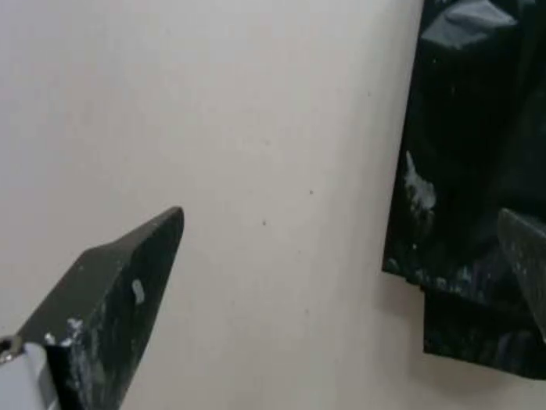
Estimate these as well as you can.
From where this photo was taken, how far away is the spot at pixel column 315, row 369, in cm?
Around 57.3 cm.
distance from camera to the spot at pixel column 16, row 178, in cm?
It's about 57.0 cm away.
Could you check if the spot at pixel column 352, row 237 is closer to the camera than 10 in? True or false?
False
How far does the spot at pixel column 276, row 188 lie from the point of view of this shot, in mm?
534 mm or so.
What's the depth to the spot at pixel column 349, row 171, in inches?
The camera is 20.6 in from the spot at pixel column 349, row 171.
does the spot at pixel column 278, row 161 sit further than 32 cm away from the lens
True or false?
True
